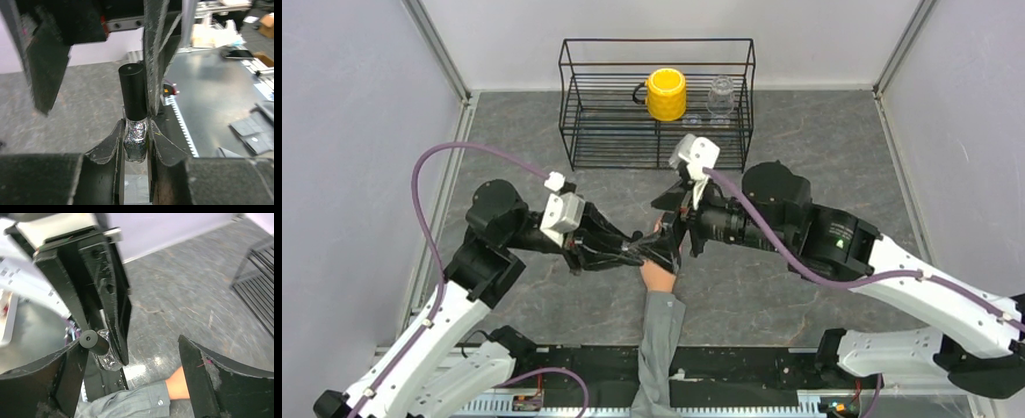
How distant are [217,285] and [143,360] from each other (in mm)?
364

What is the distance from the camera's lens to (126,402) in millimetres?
412

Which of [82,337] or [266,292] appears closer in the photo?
[82,337]

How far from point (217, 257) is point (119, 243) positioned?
40.0 centimetres

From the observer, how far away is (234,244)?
658mm

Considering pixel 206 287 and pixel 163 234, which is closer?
pixel 206 287

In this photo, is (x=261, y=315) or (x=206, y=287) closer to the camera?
(x=261, y=315)

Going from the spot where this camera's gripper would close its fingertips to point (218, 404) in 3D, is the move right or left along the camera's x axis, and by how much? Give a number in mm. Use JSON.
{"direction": "right", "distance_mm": 41}

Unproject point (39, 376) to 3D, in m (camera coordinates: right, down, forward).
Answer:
(-0.042, 0.026, 0.072)

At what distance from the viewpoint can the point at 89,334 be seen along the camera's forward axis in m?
0.13

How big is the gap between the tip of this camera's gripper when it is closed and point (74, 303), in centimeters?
6.6

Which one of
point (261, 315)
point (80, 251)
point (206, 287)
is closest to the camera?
point (80, 251)

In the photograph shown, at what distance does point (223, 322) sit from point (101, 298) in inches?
18.46

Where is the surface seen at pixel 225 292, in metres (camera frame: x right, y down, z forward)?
(0.302, -0.079, 0.563)

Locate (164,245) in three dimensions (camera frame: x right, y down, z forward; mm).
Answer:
(122, -307, 727)

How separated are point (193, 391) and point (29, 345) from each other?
0.65 metres

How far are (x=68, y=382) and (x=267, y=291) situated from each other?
651 millimetres

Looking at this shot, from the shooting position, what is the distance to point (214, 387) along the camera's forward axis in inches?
3.26

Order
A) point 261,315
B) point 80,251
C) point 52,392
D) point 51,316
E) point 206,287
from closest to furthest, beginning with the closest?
point 52,392, point 80,251, point 261,315, point 206,287, point 51,316

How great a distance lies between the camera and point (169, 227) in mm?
726

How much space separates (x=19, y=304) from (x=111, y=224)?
509 millimetres

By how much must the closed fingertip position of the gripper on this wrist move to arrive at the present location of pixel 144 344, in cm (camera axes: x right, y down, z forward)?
(2.8, 7.0, 37.7)

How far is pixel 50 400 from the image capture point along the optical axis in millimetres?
82

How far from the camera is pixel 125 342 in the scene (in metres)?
0.18

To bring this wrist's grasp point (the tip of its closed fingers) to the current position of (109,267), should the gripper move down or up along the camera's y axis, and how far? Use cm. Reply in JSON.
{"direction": "up", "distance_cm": 6.3}

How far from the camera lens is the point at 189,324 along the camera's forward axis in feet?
1.75

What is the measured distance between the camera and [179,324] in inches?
21.16
